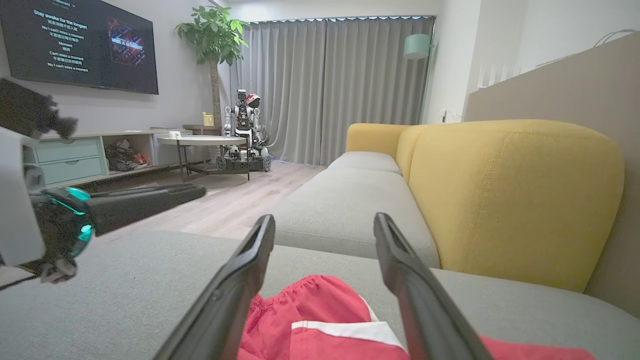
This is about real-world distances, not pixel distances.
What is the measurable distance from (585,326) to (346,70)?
137.72 inches

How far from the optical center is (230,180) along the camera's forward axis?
261.6 cm

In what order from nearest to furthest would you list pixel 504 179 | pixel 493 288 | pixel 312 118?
1. pixel 493 288
2. pixel 504 179
3. pixel 312 118

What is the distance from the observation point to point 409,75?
10.577 ft

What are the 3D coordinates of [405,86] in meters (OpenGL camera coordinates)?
(1.131, 1.220, -3.260)

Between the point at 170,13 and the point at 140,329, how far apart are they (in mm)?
3228

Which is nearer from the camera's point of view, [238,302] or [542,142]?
[238,302]

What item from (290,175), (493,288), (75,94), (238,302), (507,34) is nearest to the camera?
(238,302)

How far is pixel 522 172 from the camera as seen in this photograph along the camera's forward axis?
1.627ft

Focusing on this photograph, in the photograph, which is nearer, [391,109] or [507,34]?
[507,34]

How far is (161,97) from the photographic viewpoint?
2.58m

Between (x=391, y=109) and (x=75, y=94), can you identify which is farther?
(x=391, y=109)

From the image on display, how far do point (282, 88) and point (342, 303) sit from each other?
3.67 m

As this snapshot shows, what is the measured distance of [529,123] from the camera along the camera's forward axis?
1.703ft

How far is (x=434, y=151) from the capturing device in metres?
0.98

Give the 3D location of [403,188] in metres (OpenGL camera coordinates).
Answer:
(0.394, -0.045, -1.168)

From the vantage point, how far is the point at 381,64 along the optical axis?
129.17 inches

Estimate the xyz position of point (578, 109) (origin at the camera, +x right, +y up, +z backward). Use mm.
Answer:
(716, 193, -652)

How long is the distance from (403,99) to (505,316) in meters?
3.31

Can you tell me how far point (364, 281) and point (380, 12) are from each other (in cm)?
357.4

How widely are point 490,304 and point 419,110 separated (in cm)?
326.2

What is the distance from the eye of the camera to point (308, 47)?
11.266ft

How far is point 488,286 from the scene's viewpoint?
1.391 feet
